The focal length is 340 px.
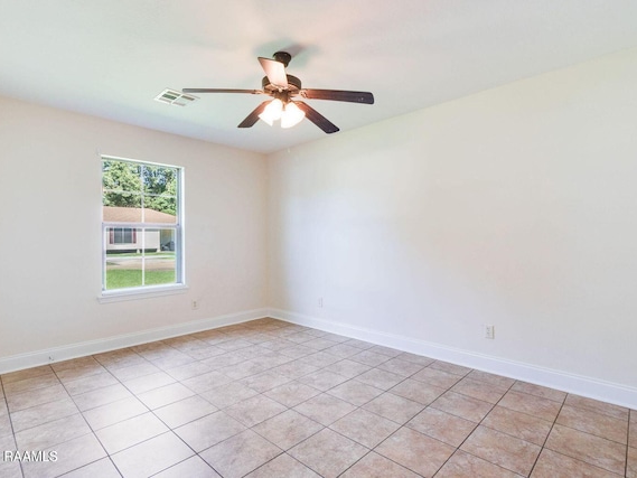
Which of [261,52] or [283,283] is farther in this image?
[283,283]

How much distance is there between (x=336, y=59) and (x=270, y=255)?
3396 mm

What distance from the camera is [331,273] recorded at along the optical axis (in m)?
4.53

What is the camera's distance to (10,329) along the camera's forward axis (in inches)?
126

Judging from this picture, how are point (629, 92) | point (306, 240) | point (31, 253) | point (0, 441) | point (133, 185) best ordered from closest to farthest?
point (0, 441)
point (629, 92)
point (31, 253)
point (133, 185)
point (306, 240)

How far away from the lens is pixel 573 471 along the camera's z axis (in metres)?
1.84

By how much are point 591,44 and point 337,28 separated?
1.79 m

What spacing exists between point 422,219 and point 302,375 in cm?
196

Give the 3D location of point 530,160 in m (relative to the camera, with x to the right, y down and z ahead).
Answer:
(1.80, -0.67, 2.92)

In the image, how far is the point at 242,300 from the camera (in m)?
5.12

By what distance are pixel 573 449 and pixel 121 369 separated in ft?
11.8

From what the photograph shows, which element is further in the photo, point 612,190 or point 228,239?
point 228,239

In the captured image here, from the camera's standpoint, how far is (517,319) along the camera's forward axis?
118 inches

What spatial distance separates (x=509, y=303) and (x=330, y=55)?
101 inches

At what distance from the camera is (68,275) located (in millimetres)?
3548

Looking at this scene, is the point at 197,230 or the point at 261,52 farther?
the point at 197,230

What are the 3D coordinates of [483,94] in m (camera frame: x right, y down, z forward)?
(1.51, -1.33, 3.16)

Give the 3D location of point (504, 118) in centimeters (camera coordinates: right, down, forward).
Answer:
(165, -107, 305)

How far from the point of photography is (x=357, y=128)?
4.15 m

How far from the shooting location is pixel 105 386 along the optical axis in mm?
2869

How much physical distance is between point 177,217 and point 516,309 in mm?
3994

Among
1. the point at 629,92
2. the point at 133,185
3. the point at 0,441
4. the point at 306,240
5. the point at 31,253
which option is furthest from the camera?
the point at 306,240

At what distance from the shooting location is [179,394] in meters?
2.73
